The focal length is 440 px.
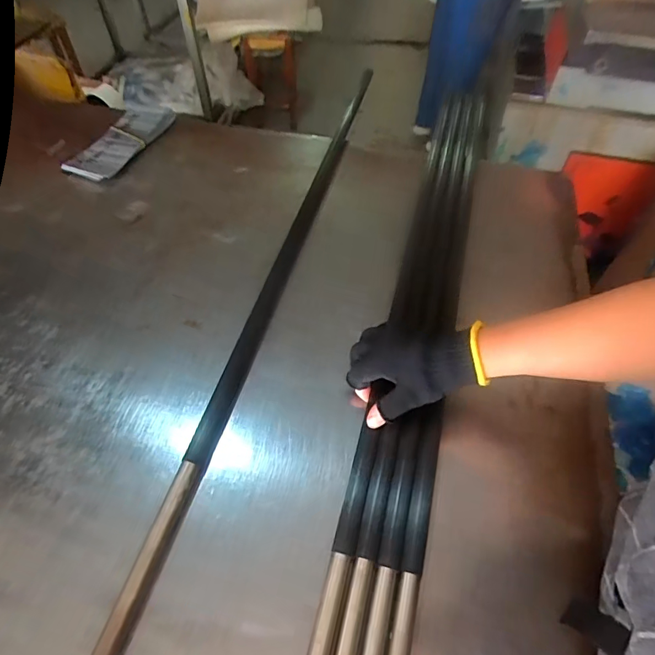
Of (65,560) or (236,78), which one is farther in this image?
(236,78)

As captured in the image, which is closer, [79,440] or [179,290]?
[79,440]

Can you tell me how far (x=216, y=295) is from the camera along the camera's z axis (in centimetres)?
57.7

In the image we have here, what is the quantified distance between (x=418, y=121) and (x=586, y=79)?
906 mm

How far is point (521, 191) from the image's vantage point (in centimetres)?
69.9

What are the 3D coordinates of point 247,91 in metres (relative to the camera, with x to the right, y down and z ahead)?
(-0.327, -0.969, 1.787)

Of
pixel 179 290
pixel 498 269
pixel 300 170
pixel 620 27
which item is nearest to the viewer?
pixel 179 290

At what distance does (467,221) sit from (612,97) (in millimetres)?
686

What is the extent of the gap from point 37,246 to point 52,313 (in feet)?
0.423

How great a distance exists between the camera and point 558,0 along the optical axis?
1.082 m

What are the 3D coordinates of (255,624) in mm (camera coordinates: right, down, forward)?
(-62, 255, 373)

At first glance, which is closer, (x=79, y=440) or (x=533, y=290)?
(x=79, y=440)

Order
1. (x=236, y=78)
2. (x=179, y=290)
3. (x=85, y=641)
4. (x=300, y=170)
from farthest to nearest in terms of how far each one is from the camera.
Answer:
(x=236, y=78), (x=300, y=170), (x=179, y=290), (x=85, y=641)

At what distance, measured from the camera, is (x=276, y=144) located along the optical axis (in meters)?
0.761

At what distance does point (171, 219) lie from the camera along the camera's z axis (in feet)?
2.199

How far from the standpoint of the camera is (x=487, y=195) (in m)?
0.722

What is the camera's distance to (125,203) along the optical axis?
0.690 meters

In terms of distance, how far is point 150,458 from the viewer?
1.479ft

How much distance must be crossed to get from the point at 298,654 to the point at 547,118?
135.1cm

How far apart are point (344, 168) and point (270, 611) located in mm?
606

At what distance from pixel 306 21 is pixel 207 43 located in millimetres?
602

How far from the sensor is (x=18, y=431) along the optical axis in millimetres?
462

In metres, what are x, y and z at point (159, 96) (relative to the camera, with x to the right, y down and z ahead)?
(-0.719, -0.987, 1.860)
